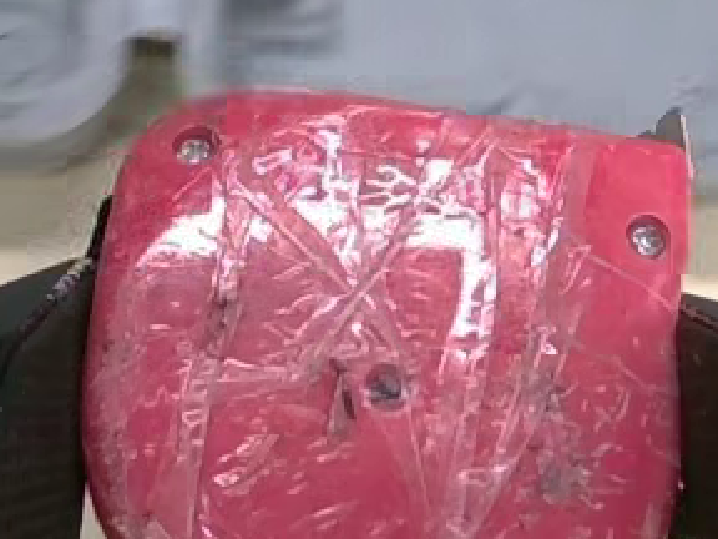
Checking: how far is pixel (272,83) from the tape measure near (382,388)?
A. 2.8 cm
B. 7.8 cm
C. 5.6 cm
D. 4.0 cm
B.
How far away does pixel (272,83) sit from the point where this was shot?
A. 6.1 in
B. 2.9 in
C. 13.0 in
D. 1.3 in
A.
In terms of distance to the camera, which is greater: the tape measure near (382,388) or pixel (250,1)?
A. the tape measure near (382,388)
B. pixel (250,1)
B.
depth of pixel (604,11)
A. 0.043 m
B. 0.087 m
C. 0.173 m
C.
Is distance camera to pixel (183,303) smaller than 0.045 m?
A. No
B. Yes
A.
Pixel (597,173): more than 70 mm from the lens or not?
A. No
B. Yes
B.
